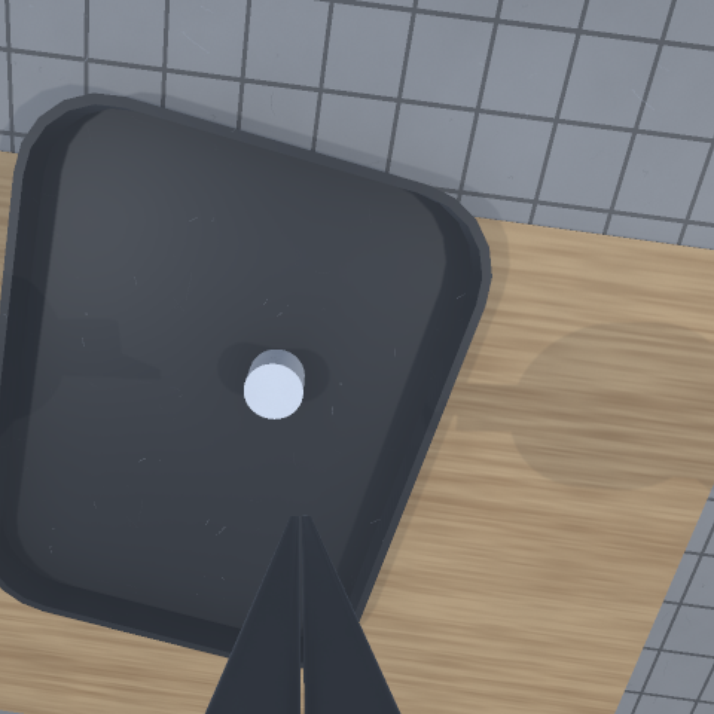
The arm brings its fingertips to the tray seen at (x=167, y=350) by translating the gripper 6.4 cm left, 2.5 cm up and 10.1 cm forward.
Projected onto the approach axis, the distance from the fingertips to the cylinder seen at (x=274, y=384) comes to 7.7 cm.
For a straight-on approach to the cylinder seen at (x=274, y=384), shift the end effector 1.1 cm left and 1.7 cm up.
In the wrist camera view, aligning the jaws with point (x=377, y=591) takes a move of 4.4 cm right and 11.7 cm down.
